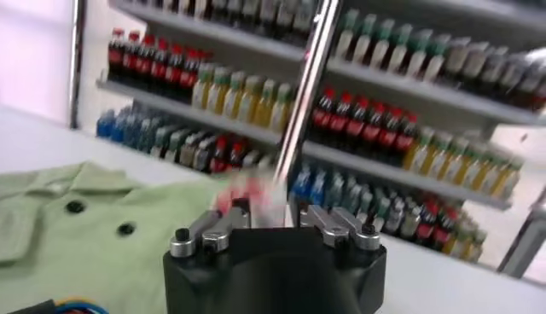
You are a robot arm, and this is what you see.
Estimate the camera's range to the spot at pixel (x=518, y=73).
About 1.04m.
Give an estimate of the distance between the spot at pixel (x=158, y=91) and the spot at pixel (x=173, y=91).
About 0.07m.
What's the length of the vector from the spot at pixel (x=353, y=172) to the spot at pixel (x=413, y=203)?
About 0.30m.
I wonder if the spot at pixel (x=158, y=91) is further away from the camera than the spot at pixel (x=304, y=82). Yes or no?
Yes.
